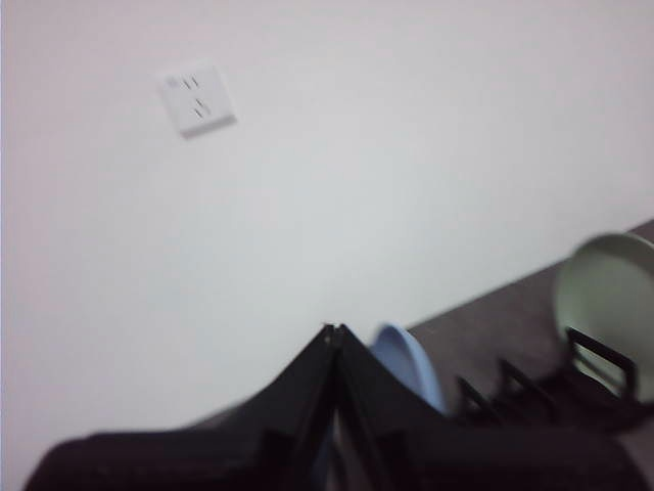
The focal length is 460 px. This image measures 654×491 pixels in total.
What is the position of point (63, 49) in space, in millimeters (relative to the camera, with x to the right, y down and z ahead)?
(-381, -277, 655)

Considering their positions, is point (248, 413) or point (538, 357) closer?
point (248, 413)

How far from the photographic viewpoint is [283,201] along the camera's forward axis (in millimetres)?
782

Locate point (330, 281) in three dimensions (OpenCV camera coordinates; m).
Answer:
(-0.007, 0.064, 0.837)

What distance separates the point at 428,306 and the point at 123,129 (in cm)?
61.2

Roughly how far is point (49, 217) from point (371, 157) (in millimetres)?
514

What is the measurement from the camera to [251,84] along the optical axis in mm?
726

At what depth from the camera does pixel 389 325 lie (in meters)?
0.54

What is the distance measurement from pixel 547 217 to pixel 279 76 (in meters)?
0.58

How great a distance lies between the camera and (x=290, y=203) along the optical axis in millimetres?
786

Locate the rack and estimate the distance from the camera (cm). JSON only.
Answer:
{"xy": [531, 389], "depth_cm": 53.4}

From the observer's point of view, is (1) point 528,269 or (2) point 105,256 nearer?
(2) point 105,256

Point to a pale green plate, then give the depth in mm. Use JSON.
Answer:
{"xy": [605, 301], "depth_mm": 592}

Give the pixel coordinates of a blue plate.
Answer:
(409,362)

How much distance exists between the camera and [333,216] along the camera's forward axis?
81.0 cm

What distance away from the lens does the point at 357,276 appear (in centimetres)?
84.8

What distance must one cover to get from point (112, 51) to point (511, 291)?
78.0 cm

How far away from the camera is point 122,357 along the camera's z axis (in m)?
0.78

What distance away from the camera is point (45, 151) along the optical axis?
0.68 meters

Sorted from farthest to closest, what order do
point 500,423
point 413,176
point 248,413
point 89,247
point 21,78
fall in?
point 413,176, point 89,247, point 21,78, point 500,423, point 248,413
